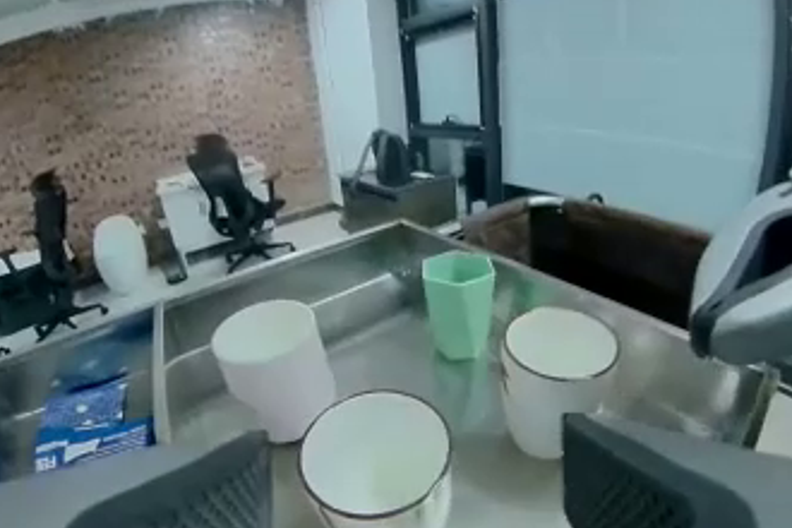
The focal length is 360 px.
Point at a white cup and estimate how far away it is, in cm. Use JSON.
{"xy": [270, 351], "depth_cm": 24.6}
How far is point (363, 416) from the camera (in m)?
0.19
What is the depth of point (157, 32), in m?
2.67
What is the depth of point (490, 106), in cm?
234.2
